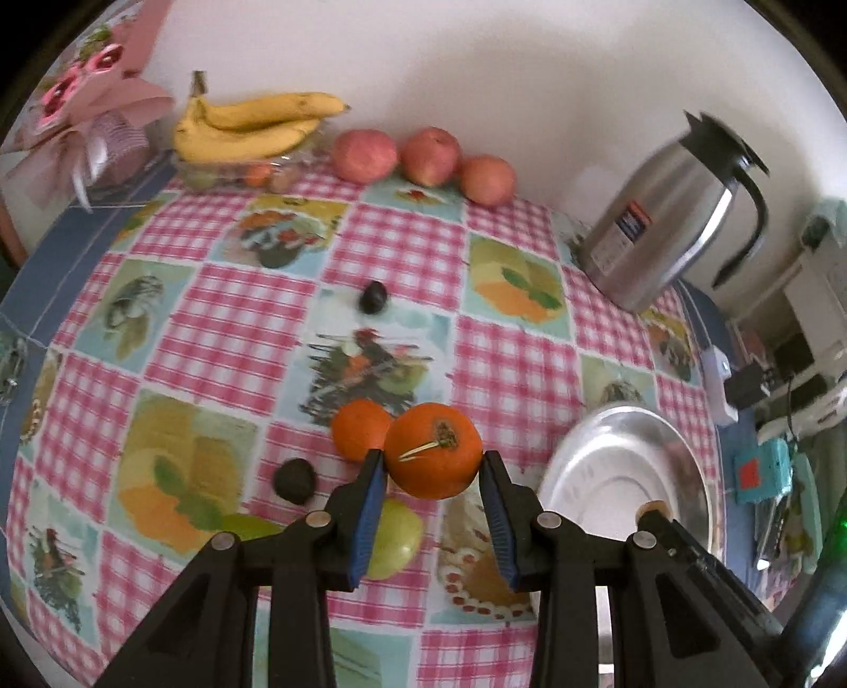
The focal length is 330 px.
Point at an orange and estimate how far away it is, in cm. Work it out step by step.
Location: (360, 426)
Edges: (345, 458), (373, 402)
Size in the image = sqrt((373 - 345)**2 + (458 - 402)**2) = 63 px
Actual size ~ 3.9 cm
Distance from the camera = focal length * actual size / size in the image = 330 * 3.9 / 63 = 20.4 cm
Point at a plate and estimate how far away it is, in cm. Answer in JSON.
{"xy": [624, 457], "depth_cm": 25.4}
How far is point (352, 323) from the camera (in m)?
0.25
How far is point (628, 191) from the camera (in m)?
0.28
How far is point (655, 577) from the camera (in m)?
0.05
